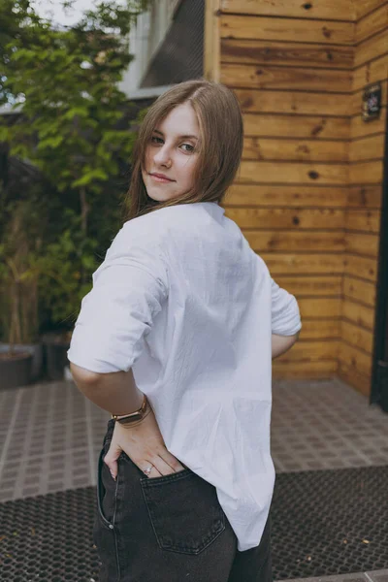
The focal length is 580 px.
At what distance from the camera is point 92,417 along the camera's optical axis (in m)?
4.21

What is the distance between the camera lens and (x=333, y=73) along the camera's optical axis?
4676 mm

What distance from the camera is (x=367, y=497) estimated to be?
9.98 ft

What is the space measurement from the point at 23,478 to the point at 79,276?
2634 millimetres

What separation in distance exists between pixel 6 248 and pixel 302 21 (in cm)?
333

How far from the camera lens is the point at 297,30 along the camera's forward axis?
178 inches

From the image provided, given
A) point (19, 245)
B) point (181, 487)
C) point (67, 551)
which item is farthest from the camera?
point (19, 245)

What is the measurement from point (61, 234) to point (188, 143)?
5225 millimetres

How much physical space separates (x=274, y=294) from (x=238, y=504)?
1.84ft

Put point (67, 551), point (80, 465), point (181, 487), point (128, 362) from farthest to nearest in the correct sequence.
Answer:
point (80, 465)
point (67, 551)
point (181, 487)
point (128, 362)

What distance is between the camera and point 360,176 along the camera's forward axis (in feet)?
15.3

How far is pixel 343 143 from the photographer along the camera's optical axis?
4.81 m

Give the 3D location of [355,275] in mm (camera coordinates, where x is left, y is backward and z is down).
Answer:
(-1318, -4746, -123)

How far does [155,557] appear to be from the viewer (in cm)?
122

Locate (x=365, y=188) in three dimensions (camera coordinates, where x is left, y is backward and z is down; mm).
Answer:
(-1344, -4566, -803)

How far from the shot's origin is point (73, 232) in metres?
6.06

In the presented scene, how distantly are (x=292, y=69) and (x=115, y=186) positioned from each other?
2.33 meters

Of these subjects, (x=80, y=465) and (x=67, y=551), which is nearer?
(x=67, y=551)

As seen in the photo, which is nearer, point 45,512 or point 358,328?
point 45,512

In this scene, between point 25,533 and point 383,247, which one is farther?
point 383,247

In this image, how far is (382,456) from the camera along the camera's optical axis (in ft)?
11.6

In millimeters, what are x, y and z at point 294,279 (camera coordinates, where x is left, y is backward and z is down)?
(-845, -4898, -94)

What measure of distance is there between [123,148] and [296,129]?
150 cm
